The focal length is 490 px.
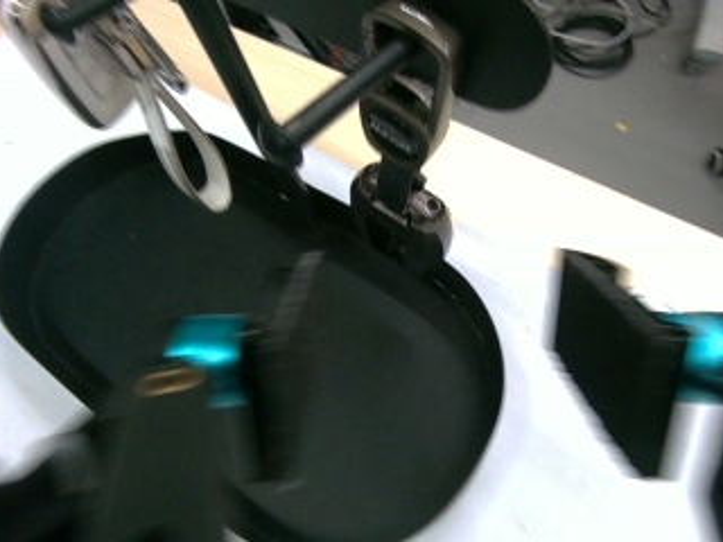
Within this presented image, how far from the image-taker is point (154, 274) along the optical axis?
0.968ft

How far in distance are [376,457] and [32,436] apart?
177mm

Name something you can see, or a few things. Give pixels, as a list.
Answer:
- dark clip (403,159)

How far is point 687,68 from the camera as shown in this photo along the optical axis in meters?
1.152

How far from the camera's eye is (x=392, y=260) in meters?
0.269

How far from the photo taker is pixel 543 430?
22.3 centimetres

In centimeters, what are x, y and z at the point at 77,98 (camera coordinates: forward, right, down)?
(18.8, -10.6, -6.5)

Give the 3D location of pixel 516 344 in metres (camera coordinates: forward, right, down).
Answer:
(0.245, 0.079, 0.037)

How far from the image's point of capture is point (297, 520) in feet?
0.720

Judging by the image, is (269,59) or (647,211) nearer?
(647,211)

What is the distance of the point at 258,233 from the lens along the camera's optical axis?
299 millimetres

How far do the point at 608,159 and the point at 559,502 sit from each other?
3.351 ft

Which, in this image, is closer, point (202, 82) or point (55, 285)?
point (55, 285)

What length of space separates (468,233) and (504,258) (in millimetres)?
26

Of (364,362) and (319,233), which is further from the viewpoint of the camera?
(319,233)

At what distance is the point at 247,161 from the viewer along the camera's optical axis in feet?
0.995

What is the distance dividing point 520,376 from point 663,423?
16.5 cm

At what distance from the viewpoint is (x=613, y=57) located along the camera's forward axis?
1200mm
